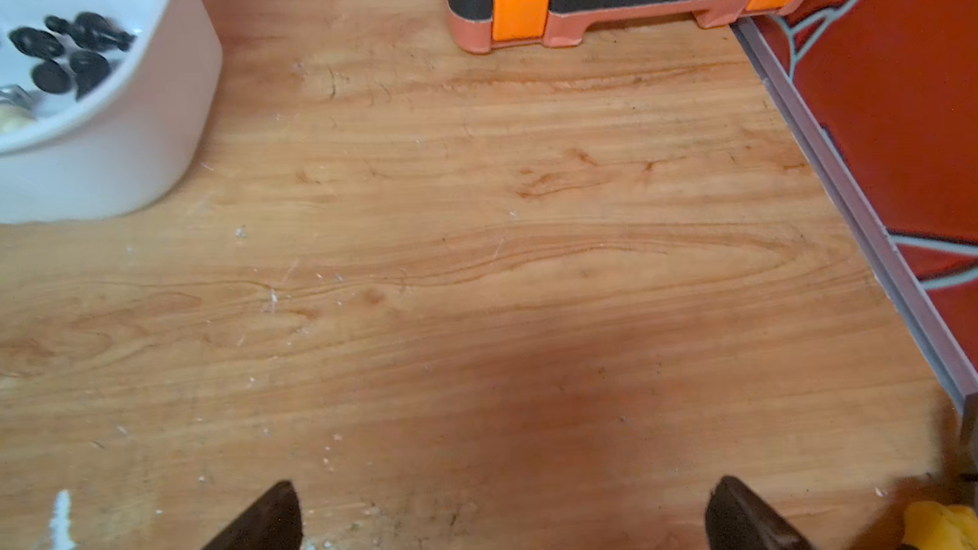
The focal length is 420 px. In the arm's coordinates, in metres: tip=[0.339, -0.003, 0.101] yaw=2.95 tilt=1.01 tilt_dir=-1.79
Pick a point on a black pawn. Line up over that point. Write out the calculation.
Black pawn: at (51, 79)
Going straight down, the gripper lands at: (499, 516)
Error right in the image ≈ -0.266 m
Error up in the image ≈ 0.206 m
Image right, in the arm's axes = (cos(yaw), sin(yaw)) = (cos(2.95), sin(2.95)) = (-0.982, 0.190)
Image up, in the arm's axes = (-sin(yaw), cos(yaw)) = (-0.190, -0.982)
Move = error right × image right + error up × image up = -0.266 × (-0.982, 0.190) + 0.206 × (-0.190, -0.982) = (0.222, -0.253) m
Target = tip + move = (0.339, -0.003) + (0.222, -0.253) = (0.561, -0.256) m
Distance to move = √(0.222² + (-0.253)²) = 0.337 m
Lined up already (within 0.02 m)? 0.337 ≥ 0.02, so no
